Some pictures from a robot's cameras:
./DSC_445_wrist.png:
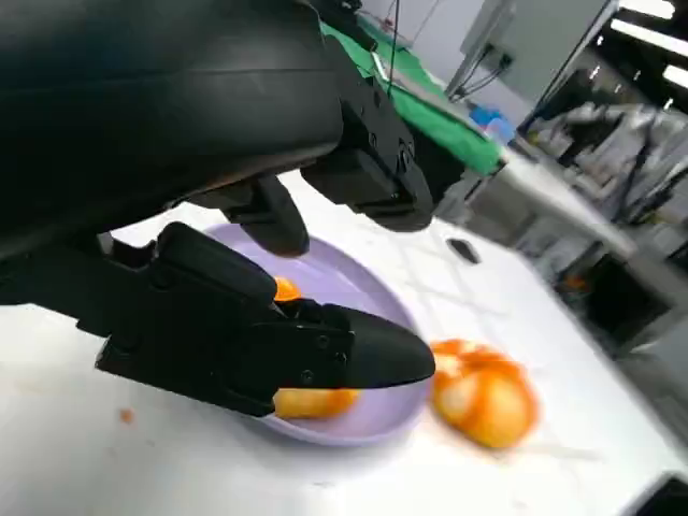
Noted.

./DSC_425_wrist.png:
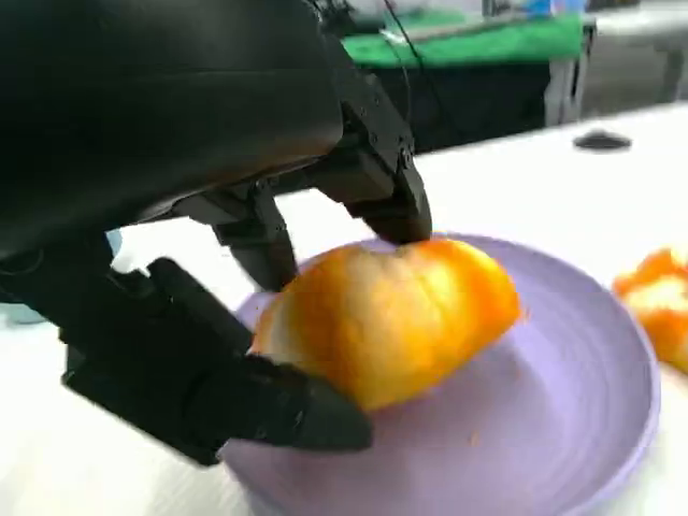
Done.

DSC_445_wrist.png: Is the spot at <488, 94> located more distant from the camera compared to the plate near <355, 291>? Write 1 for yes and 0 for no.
1
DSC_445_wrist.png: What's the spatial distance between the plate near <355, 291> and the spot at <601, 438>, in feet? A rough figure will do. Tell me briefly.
1 foot
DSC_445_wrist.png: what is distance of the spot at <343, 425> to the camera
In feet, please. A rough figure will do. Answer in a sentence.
It's 1 foot away.
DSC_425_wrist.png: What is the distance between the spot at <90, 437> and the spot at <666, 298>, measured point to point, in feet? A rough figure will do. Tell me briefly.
~1 foot
